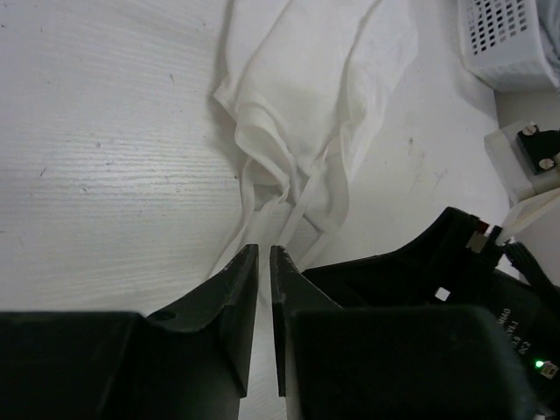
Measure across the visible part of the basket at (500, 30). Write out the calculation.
Physical size ~ 11.4 cm
Edge pixels: (462, 47), (541, 42)
Apparent size = sqrt((541 - 462)**2 + (47 - 42)**2) = 79 px
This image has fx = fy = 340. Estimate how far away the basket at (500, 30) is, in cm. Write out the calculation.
Depth = focal length * physical size / apparent size = 340 * 11.4 / 79 = 49.1 cm
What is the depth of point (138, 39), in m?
0.20
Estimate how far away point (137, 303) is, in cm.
18.1
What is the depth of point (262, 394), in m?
0.23
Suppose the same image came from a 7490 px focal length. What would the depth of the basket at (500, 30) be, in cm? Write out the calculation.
Depth = focal length * physical size / apparent size = 7490 * 11.4 / 79 = 1080.8 cm
